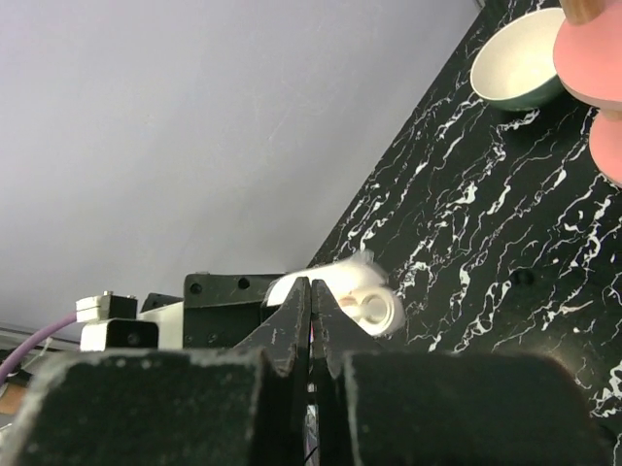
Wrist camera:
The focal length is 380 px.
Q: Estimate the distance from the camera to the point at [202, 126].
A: Estimated at 0.660 m.
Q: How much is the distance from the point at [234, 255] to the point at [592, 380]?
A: I'd say 0.625 m.
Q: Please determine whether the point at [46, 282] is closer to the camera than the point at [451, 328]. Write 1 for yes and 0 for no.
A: 0
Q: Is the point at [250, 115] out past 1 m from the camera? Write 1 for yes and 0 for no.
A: 0
